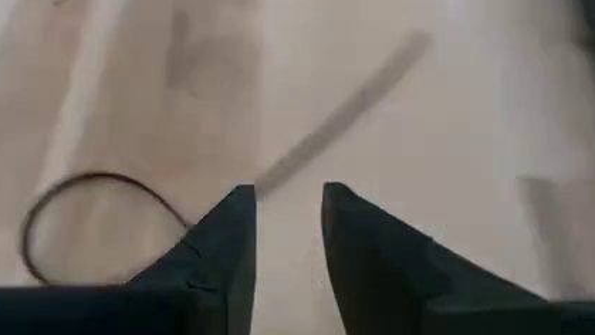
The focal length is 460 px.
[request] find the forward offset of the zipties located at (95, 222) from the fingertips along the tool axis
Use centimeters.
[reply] 5.0
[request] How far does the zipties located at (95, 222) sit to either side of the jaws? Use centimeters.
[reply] left 6.7
